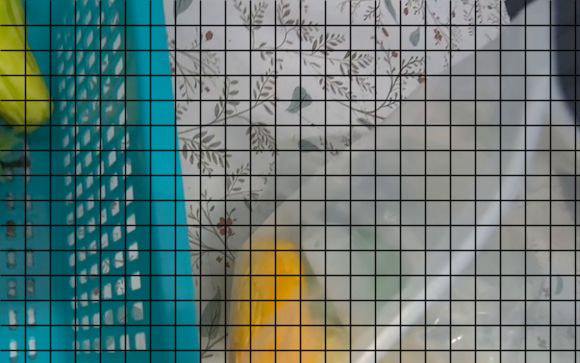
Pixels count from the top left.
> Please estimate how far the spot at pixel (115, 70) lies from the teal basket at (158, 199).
About 64 millimeters.
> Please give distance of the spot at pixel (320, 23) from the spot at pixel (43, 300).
About 328 millimeters.
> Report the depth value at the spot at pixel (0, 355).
About 156 millimeters.
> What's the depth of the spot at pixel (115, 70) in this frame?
About 160 millimeters.
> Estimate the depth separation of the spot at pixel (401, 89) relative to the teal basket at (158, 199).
About 307 millimeters.
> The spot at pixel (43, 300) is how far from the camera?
About 176 millimeters.
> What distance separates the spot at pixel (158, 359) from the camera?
About 119 millimeters.
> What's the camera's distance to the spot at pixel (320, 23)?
About 396 millimeters.
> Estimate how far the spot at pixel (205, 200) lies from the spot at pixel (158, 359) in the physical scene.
About 151 millimeters.
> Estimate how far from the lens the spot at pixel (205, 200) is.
About 263 millimeters.
